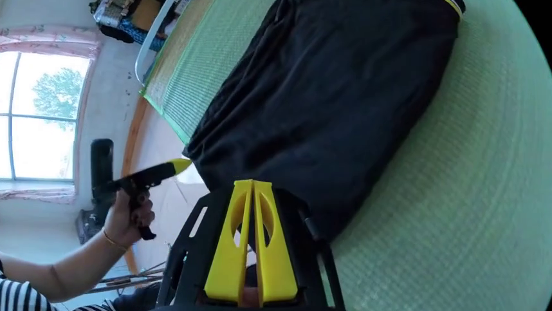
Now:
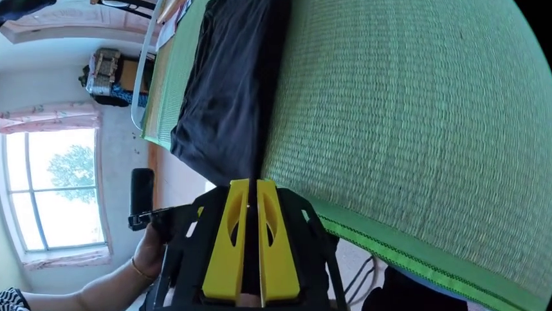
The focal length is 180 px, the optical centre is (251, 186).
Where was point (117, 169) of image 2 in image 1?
[102, 106]
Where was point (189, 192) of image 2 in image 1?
[173, 154]
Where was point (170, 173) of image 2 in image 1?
[157, 126]
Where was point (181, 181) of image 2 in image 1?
[166, 139]
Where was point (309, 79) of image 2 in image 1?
[408, 209]
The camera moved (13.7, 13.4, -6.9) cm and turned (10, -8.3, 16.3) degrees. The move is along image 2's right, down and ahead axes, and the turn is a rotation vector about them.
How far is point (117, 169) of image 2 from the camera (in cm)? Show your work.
Same point in image 1: (102, 106)
Lens distortion: too large to triangulate
Estimated depth: about 297.0 cm
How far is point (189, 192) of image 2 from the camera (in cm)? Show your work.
Same point in image 1: (173, 154)
Lens distortion: too large to triangulate
Estimated depth: about 220.9 cm
